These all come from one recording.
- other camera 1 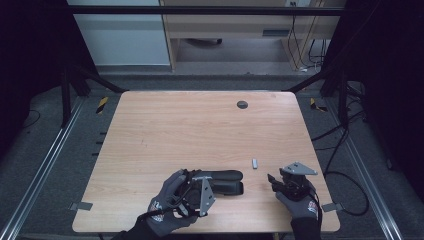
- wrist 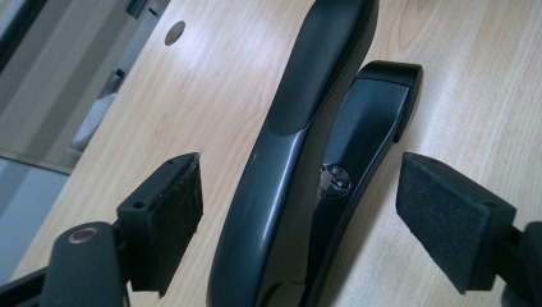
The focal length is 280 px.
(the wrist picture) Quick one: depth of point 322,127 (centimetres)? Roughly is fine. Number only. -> 14
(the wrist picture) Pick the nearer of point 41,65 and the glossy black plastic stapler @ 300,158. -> glossy black plastic stapler @ 300,158
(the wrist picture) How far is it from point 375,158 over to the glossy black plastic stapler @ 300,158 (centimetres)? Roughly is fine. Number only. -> 8
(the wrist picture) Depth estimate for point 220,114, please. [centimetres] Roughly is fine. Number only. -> 32
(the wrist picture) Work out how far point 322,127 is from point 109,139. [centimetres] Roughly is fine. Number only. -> 43
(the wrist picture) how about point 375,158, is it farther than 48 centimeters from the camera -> No
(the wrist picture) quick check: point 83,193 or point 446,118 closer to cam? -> point 446,118
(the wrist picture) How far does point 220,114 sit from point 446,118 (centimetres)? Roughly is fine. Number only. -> 22
